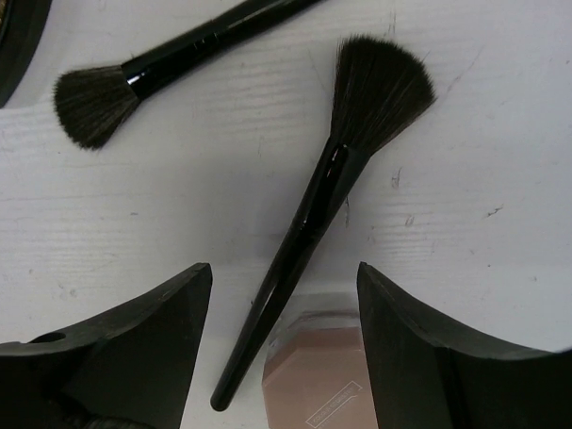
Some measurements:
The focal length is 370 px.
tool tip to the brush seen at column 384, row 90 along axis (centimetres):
4.9
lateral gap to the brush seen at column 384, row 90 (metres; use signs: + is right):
0.038
